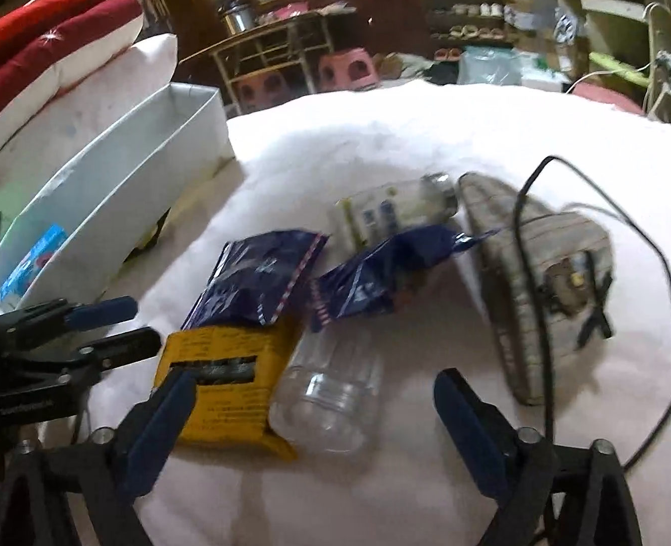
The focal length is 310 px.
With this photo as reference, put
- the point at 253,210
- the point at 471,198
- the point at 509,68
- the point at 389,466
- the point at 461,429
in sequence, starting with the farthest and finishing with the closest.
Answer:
the point at 509,68 → the point at 253,210 → the point at 471,198 → the point at 389,466 → the point at 461,429

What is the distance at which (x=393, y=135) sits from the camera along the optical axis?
1.007 ft

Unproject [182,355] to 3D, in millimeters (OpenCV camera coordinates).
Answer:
(-83, 45, 151)

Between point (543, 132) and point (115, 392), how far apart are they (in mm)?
455

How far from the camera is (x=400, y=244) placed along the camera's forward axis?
0.459 ft

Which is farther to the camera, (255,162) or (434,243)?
(255,162)

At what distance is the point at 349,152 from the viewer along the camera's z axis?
0.30 metres

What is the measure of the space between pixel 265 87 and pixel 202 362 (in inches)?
95.92

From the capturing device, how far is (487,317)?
15.6 centimetres

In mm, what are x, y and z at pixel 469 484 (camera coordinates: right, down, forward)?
(60, 91, 103)

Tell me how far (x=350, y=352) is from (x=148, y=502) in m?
0.15

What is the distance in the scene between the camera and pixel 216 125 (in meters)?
0.28

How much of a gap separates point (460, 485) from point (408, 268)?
0.338 feet

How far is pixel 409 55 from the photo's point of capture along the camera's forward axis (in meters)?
2.25

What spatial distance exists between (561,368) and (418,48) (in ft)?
9.95

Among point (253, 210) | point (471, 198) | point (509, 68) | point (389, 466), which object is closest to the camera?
point (389, 466)

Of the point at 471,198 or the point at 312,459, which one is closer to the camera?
the point at 312,459

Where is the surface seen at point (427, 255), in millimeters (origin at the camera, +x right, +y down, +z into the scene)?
(42, -8, 137)

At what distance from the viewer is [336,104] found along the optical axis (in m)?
0.42

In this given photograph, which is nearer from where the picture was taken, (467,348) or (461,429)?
(461,429)

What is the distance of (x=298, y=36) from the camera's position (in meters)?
1.65

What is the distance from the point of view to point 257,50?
1788 mm

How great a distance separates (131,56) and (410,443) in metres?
0.61
